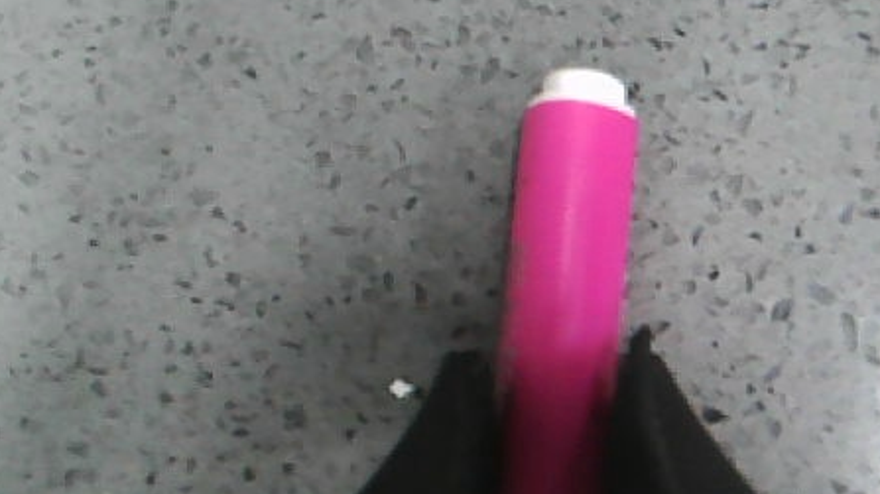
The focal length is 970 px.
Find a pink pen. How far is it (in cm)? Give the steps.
Position in the image: (579, 134)
Endpoints: (498, 362), (614, 371)
Size in pixels = sqrt((614 - 498)**2 + (371 - 362)**2) = 116 px
Real size ~ 1.4 cm
Depth = focal length * real size / size in pixels = 970 * 1.4 / 116 = 11.7 cm
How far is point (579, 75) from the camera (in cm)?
12.5
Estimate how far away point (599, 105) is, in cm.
11.9
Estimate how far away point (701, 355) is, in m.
0.131
